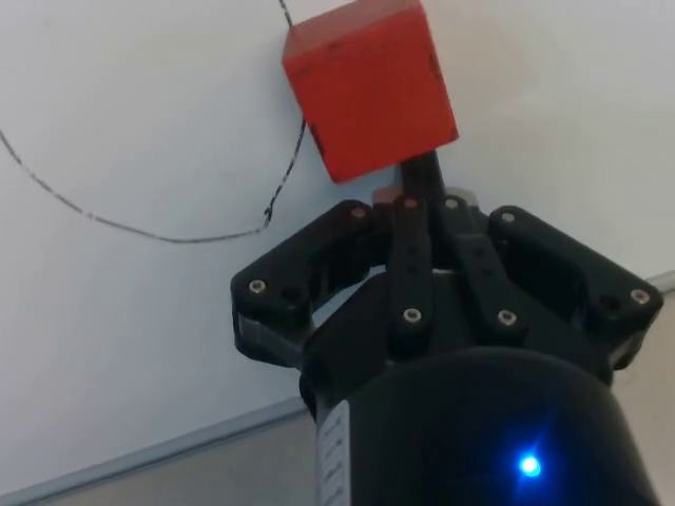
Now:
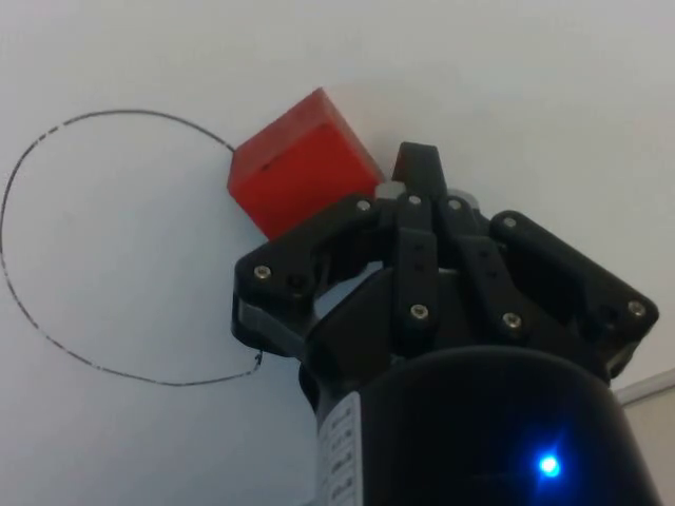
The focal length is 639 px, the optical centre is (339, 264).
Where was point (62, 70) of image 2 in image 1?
out of view
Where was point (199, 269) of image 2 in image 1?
[199, 97]
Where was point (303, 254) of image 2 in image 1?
moved
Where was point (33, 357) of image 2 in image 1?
[18, 202]
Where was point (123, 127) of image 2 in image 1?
out of view
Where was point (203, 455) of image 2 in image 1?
[211, 326]
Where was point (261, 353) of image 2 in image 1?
[272, 207]
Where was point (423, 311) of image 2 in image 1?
moved
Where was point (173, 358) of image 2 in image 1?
[174, 210]
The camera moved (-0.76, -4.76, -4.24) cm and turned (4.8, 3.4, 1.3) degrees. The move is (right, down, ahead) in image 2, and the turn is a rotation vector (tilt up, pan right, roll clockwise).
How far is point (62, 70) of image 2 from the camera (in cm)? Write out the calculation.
Same point in image 1: out of view, so can't triangulate
Depth by eye ≈ 26.3 cm
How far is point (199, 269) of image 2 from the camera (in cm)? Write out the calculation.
Same point in image 1: (199, 97)
Lens distortion: small
Corrected for the turn = (199, 97) rotated by (-4.8, -3.4, -1.3) degrees = (158, 155)
Disparity in y = 155 - 269 = -114 px
Pixels from centre = 155 - 264 = -109 px
Depth = (focal length · move down - pixels from centre · move ahead) / disparity = (639 · (-4.76) - (-109) · (-4.24)) / (-114) = (-3041.64 - 462.16) / (-114) = -3503.8 / (-114) = 30.7 cm
